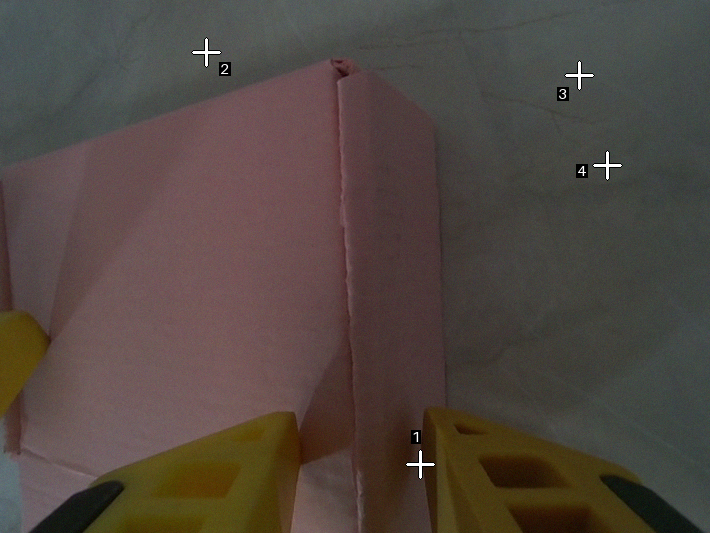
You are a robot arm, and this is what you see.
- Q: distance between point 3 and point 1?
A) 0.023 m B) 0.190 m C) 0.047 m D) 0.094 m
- D
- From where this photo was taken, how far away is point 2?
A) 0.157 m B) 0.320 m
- A
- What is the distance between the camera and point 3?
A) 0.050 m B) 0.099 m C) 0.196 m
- B
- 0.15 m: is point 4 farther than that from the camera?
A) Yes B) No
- B
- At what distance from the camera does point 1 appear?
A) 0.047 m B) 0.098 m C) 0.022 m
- B
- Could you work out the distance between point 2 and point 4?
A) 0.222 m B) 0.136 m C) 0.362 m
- B
